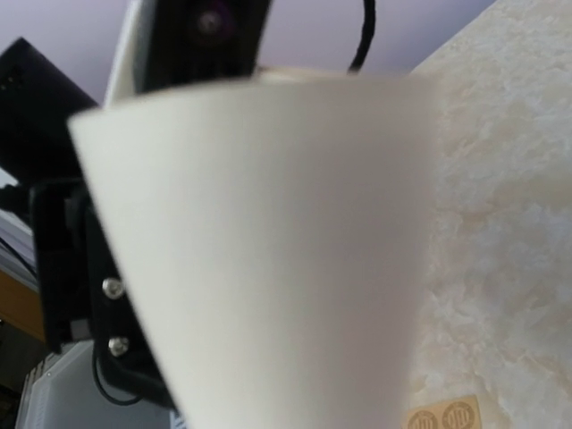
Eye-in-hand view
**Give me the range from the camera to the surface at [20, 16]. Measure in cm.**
50.4 cm

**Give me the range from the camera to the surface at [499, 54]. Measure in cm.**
50.7 cm

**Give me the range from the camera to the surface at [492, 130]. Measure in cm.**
44.5 cm

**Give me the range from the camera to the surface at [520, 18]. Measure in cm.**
52.0 cm

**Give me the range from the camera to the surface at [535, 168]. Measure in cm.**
38.2 cm

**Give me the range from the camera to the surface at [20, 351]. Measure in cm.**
329.3 cm

